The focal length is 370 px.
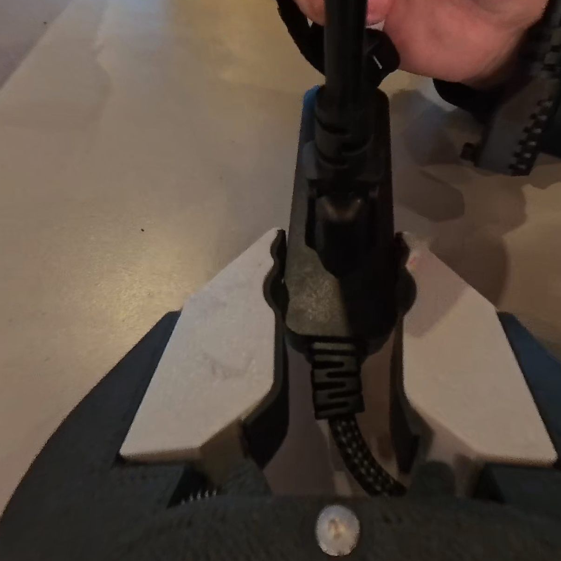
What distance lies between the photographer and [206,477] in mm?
69

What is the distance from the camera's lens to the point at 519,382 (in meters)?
0.069

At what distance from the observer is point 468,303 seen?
89mm

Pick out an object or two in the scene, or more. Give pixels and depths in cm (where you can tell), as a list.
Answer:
- narrow black power strip (320, 304): 11.0 cm
- tan table (65, 233): 18.2 cm
- braided cable (359, 459)

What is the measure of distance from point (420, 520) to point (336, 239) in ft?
0.224

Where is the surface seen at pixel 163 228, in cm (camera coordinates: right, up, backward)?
(-5.2, 2.5, -18.5)

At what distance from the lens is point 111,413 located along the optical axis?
2.99 inches

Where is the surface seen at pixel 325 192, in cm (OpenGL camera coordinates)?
(1.3, 2.3, -9.6)

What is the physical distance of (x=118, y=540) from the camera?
54 mm

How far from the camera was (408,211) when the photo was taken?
19.7 cm

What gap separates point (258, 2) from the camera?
0.846 feet

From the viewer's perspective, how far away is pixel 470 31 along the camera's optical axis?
0.433 ft

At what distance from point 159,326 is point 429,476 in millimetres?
67

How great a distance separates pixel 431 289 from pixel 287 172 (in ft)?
0.420
